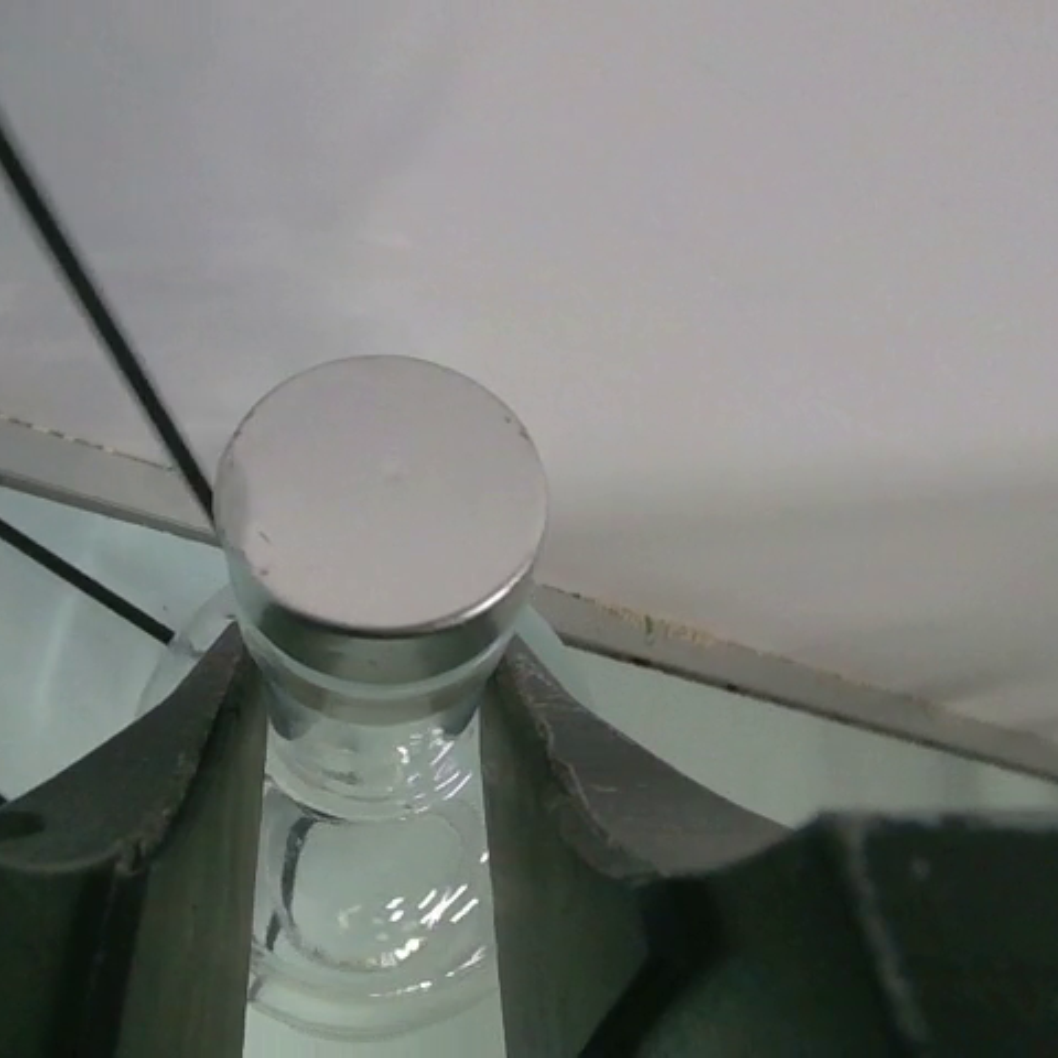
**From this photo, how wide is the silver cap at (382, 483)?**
3.1 cm

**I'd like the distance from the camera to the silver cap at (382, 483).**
9.2 cm

